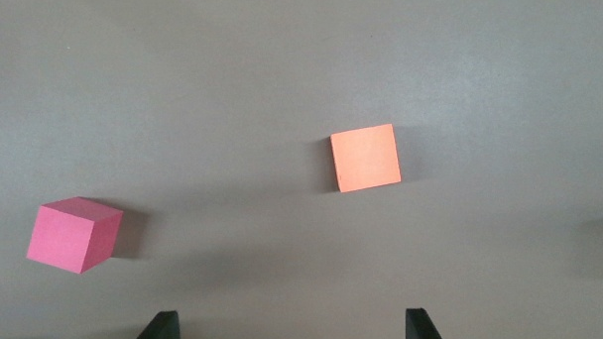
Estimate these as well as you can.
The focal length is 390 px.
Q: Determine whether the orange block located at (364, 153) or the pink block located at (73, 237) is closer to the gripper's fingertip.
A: the orange block
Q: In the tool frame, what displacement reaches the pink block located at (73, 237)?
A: left: 24.2 cm, down: 3.2 cm, forward: 23.1 cm
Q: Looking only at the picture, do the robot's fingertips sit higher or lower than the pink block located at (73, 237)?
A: lower
